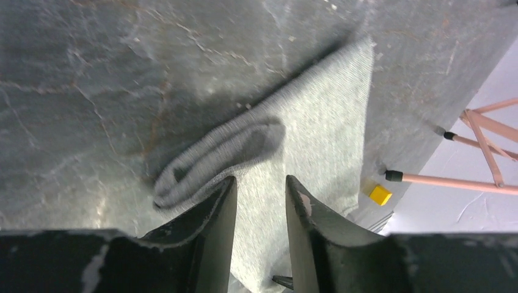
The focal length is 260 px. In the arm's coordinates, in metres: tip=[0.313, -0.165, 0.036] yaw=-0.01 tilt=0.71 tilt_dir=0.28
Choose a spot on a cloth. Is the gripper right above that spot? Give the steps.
Cloth: pixel (295, 137)
Going straight down, the gripper lands at: (239, 162)
Gap right in the image ≈ 0.049 m
Gap up in the image ≈ -0.006 m (measured in the arm's xy plane; from this camera angle, the point appears above the landing spot)
Image right, in the arm's axes = (cos(yaw), sin(yaw)) = (cos(-0.01), sin(-0.01)) = (1.000, -0.010)
Image up, in the arm's axes = (-sin(yaw), cos(yaw)) = (0.010, 1.000)
Move = gap right × image right + gap up × image up = 0.049 × (1.000, -0.010) + (-0.006) × (0.010, 1.000) = (0.049, -0.006) m
Goal = tip + move = (0.313, -0.165) + (0.049, -0.006) = (0.362, -0.171) m
Length of the move = √(0.049² + (-0.006)²) = 0.049 m
Lined up (within 0.02 m)? 0.049 ≥ 0.02, so no
